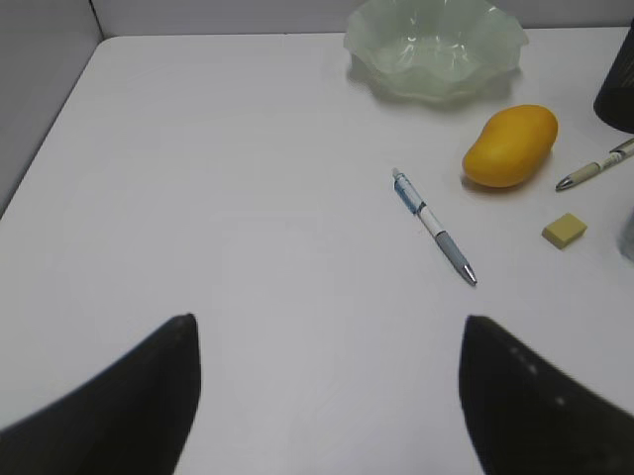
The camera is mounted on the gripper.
If this photo were cut into a left photo and a right photo, which one, right or left, would the yellow eraser mostly fit into?
Right.

If you spun the picture half a turn, which of the yellow eraser or the mango would sit lower in the frame?
The mango.

Would the yellow eraser take up more room on the table than the mango?
No.

To push the yellow eraser off the farther of the photo's left and right edges, which side of it do I poke, right or left?
Right.

If the yellow eraser were tagged 'large' and the mango tagged 'small', would the tags be wrong?
Yes.

